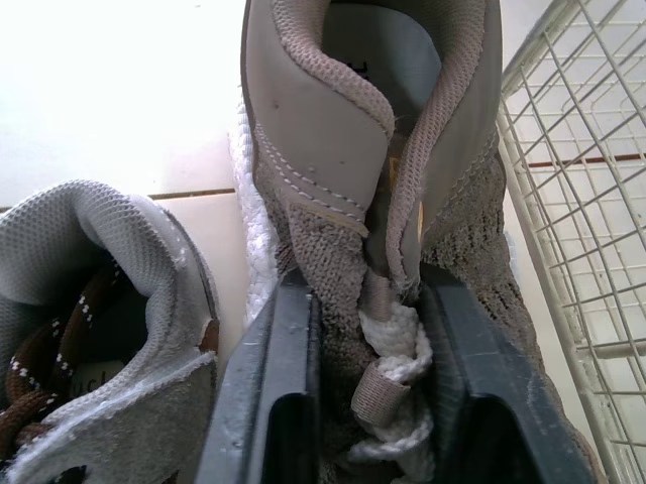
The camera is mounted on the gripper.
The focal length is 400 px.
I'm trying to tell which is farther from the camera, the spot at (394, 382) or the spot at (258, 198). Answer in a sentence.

The spot at (258, 198) is farther.

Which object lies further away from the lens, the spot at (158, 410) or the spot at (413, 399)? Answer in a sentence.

That would be the spot at (158, 410).

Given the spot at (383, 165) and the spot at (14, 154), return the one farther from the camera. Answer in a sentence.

The spot at (14, 154) is further.

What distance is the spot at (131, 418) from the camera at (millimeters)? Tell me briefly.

88 millimeters.

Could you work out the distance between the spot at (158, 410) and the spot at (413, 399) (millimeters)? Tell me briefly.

62 millimeters

